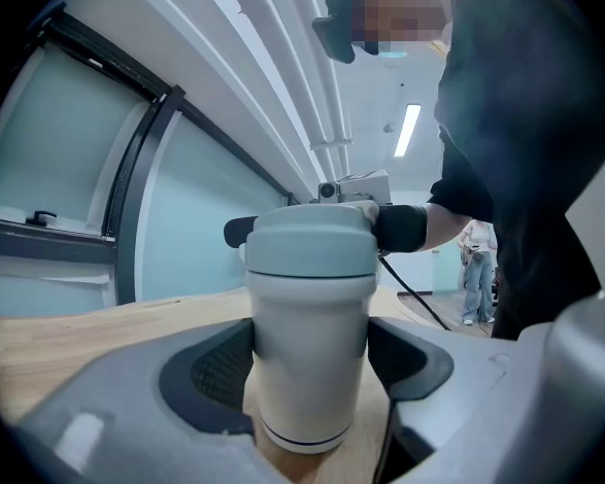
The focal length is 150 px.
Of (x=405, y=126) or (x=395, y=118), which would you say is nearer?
(x=405, y=126)

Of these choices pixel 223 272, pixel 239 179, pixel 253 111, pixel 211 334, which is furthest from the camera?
pixel 239 179

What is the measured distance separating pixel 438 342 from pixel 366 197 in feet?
0.55

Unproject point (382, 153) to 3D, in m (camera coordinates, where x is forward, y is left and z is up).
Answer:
(3.040, -1.816, 2.033)

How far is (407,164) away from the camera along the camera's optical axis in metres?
3.35

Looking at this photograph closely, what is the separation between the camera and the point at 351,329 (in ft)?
0.23

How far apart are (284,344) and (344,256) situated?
0.05 metres

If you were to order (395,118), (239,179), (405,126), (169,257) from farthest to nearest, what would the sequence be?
1. (395,118)
2. (405,126)
3. (239,179)
4. (169,257)

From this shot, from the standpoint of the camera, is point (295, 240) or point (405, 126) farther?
point (405, 126)

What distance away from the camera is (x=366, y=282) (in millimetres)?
69

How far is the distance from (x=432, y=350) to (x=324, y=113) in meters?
1.67

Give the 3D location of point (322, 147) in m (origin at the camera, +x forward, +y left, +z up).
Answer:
(1.435, -0.192, 0.959)

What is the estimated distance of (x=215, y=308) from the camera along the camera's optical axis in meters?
0.42

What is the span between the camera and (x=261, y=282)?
0.07 meters

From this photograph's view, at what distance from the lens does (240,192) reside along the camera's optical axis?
1.31m

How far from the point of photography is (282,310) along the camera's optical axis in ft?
0.22

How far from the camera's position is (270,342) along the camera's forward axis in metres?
0.07

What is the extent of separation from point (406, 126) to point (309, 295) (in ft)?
9.60

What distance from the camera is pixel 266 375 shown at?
0.08 metres

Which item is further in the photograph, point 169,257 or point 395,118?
point 395,118

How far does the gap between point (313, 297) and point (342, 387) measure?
6.7cm

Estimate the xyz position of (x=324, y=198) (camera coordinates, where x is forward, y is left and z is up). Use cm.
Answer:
(19.9, -2.8, 5.8)

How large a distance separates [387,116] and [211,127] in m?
2.75
